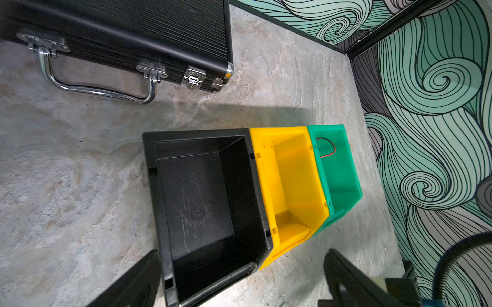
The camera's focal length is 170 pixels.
Q: Camera view: the black bin @ column 214, row 239 left or right of the gripper? Tell me briefly.
A: Left, judging by the image.
Q: how far till the fingertips are even with the yellow bin @ column 294, row 200
Tell me briefly.
A: 0.186m.
Q: Out of the black case @ column 118, row 33 and the green bin @ column 337, row 173, which is closer to the end effector? Answer in a sentence.
A: The black case — that one's closer.
Q: what sideways move puts the gripper in line with the yellow bin @ column 294, row 200? Tell me briefly.
A: 0.099m to the right.
